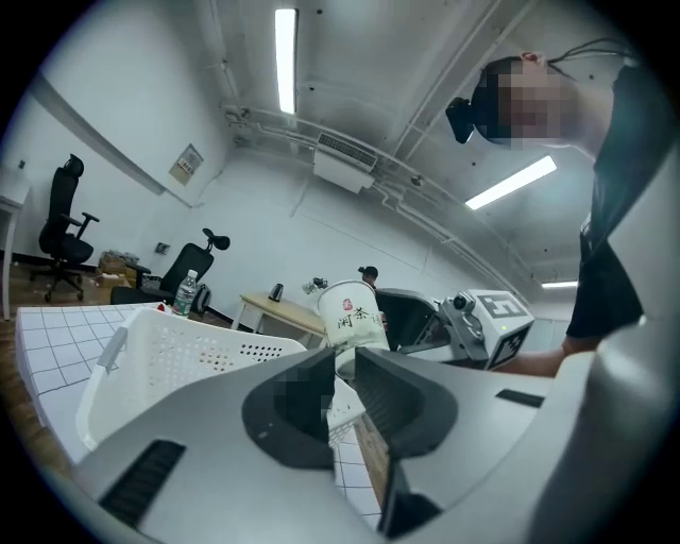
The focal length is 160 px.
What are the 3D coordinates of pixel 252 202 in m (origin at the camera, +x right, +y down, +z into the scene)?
(-1.576, -1.200, 2.457)

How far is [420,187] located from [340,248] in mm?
1754

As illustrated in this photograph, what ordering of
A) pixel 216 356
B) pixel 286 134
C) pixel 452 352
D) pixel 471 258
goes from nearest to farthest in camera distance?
pixel 452 352
pixel 216 356
pixel 286 134
pixel 471 258

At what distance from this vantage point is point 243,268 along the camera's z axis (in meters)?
2.359

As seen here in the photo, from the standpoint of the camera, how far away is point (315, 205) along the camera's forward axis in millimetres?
2655

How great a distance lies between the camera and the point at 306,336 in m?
2.392

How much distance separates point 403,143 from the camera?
79.54 inches

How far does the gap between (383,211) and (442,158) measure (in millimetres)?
1378

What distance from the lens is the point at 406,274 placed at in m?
2.861

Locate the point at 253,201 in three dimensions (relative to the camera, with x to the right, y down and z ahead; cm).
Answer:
(-156.0, -122.1, 246.2)

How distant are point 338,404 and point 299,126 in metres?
3.194

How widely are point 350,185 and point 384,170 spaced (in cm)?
62.2

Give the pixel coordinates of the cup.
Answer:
(350, 313)

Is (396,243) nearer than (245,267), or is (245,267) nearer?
(245,267)

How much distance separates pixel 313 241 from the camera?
2.604 metres

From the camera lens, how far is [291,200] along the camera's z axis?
2.588 metres

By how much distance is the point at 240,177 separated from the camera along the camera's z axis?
8.000 feet
